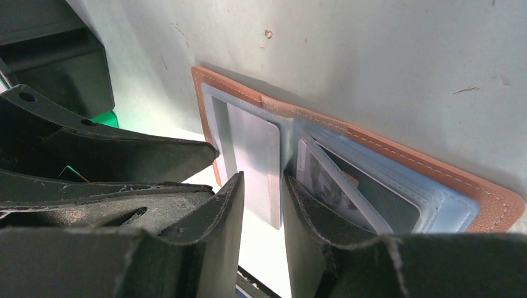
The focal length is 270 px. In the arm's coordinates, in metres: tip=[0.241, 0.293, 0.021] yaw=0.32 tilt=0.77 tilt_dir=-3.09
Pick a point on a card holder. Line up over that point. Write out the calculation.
Card holder: at (502, 205)
Going straight down, the gripper lands at: (271, 172)
Error right in the picture ≈ 0.089 m
Error up in the picture ≈ 0.044 m, after correcting for the viewing angle (in raw pixels, the point is below the landing spot)
Picture right, in the arm's axes = (cos(yaw), sin(yaw)) = (cos(0.32), sin(0.32)) = (0.949, 0.315)
Picture up, in the arm's axes = (-sin(yaw), cos(yaw)) = (-0.315, 0.949)
Move = error right × picture right + error up × picture up = 0.089 × (0.949, 0.315) + 0.044 × (-0.315, 0.949) = (0.071, 0.070) m
Target = tip + move = (0.241, 0.293) + (0.071, 0.070) = (0.312, 0.363) m
Distance to move = √(0.071² + 0.070²) = 0.100 m
Lined up before the move (within 0.02 m)? 0.100 ≥ 0.02, so no
